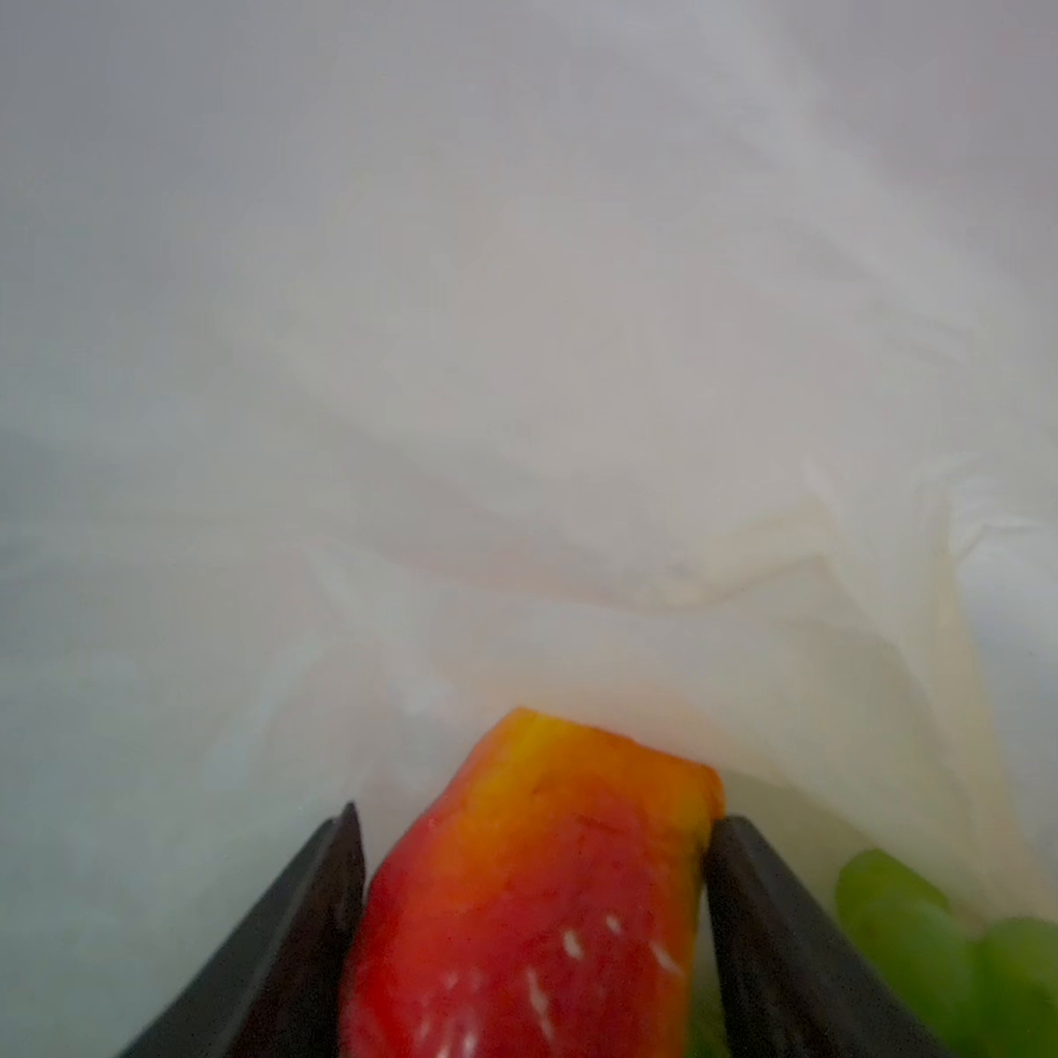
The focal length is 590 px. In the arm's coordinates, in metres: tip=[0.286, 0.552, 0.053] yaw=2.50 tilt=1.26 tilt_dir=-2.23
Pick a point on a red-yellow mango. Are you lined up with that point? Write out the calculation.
Red-yellow mango: at (522, 906)
Spot straight below the gripper: (539, 856)
Offset right in the picture ≈ -0.003 m
Offset up in the picture ≈ -0.011 m
Picture right, in the arm's axes = (cos(yaw), sin(yaw)) = (cos(2.50), sin(2.50)) = (-0.801, 0.598)
Picture up, in the arm's axes = (-sin(yaw), cos(yaw)) = (-0.598, -0.801)
Move = offset right * picture right + offset up * picture up = -0.003 * (-0.801, 0.598) + (-0.011) * (-0.598, -0.801) = (0.009, 0.007) m
Target = tip + move = (0.286, 0.552) + (0.009, 0.007) = (0.295, 0.559) m
Length of the move = sqrt(0.009^2 + 0.007^2) = 0.011 m
Lined up (within 0.02 m)? 0.011 < 0.02, so yes
